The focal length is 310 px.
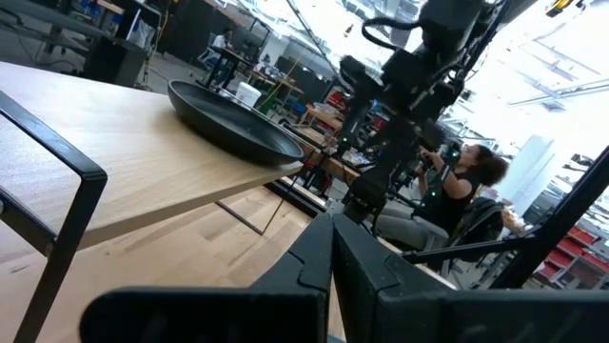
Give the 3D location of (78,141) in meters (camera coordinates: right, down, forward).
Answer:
(-0.148, -0.021, 0.199)

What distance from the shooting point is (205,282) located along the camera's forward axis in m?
0.366

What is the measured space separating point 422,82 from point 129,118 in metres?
0.344

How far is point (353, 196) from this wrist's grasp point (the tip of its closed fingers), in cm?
62.8

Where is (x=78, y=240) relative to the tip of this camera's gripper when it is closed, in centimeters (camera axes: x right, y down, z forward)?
(-11.2, 1.1, 2.7)

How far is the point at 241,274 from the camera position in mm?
415

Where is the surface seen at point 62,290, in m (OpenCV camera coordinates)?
(-0.212, 0.101, 0.264)

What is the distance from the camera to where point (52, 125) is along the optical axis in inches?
7.79

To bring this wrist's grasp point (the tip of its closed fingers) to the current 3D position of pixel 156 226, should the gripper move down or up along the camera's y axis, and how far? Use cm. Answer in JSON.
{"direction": "down", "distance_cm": 5.0}

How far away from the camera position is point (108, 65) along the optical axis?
3.079 metres

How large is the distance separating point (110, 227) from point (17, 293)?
172 mm

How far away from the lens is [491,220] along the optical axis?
6.740 ft

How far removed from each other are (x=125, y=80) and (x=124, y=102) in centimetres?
361.8

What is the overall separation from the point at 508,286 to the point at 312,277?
0.798m

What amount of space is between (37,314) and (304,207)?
2.090ft

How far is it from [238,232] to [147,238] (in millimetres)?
157

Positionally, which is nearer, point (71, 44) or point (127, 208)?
point (127, 208)

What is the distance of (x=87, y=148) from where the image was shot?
0.649 ft

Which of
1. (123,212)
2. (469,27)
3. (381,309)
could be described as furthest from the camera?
(469,27)

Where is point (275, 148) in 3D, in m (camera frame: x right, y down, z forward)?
(-0.046, -0.038, 0.458)

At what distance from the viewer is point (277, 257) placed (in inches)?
19.94

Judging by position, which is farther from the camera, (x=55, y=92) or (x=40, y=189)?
(x=55, y=92)

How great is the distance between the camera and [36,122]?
5.41 inches

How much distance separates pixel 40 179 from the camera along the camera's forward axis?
152mm

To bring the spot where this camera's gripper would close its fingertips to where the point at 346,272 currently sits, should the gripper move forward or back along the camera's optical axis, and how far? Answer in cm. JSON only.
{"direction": "back", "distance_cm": 2.9}

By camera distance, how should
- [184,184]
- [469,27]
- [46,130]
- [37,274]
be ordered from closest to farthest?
[46,130] < [184,184] < [37,274] < [469,27]

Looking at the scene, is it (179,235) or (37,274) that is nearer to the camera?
(37,274)
